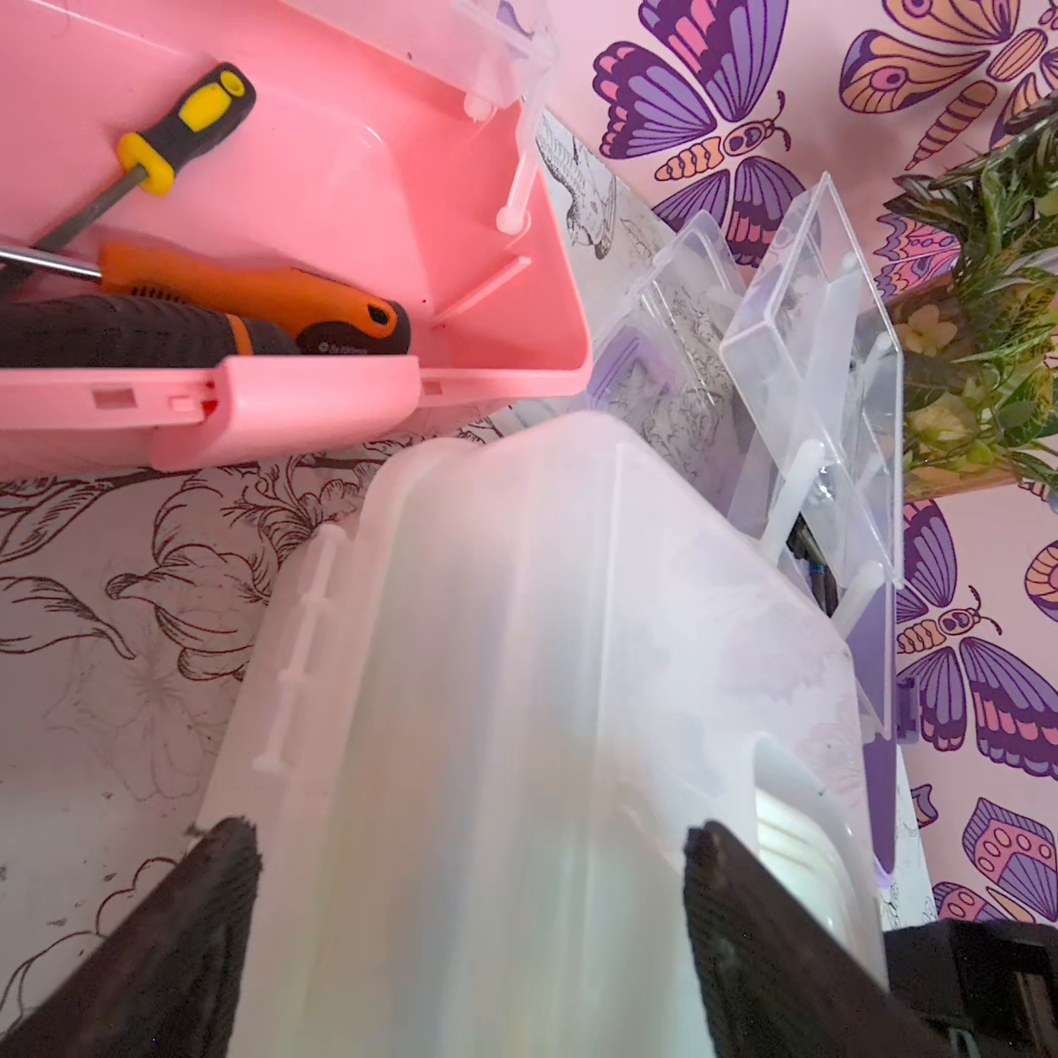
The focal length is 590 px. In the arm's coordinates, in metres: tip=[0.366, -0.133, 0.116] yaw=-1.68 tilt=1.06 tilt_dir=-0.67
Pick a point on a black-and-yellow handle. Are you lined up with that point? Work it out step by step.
Black-and-yellow handle: pixel (217, 104)
Where the gripper would land if it went straight down: (215, 814)
Error right in the image ≈ -0.040 m
Error up in the image ≈ 0.206 m
Image right, in the arm's axes = (cos(yaw), sin(yaw)) = (cos(-1.68), sin(-1.68)) = (-0.109, -0.994)
Image up, in the arm's axes = (-sin(yaw), cos(yaw)) = (0.994, -0.109)
Move = error right × image right + error up × image up = -0.040 × (-0.109, -0.994) + 0.206 × (0.994, -0.109) = (0.209, 0.017) m
Goal = tip + move = (0.366, -0.133) + (0.209, 0.017) = (0.575, -0.116) m
Distance to move = √(0.209² + 0.017²) = 0.210 m
Lined up (within 0.02 m)? 0.210 ≥ 0.02, so no
